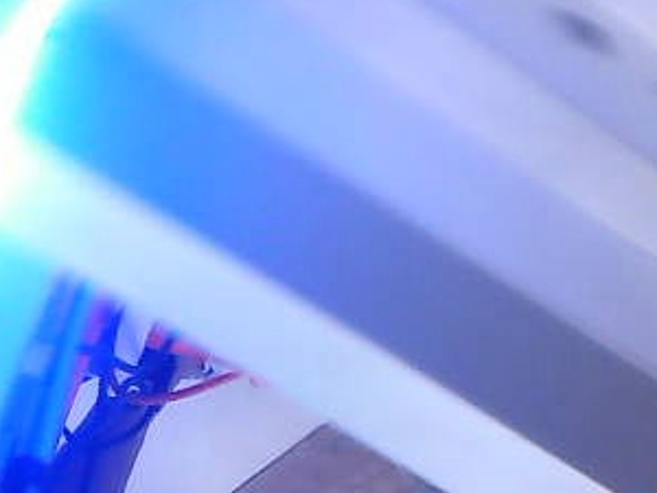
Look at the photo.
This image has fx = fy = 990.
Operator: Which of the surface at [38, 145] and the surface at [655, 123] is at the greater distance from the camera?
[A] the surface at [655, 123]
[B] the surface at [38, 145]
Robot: A
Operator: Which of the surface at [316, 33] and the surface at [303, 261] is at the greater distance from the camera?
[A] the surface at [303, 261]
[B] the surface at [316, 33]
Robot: B
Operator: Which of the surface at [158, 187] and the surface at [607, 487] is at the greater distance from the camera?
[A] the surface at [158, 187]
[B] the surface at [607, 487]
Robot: B
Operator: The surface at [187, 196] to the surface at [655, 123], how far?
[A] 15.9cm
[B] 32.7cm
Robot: A
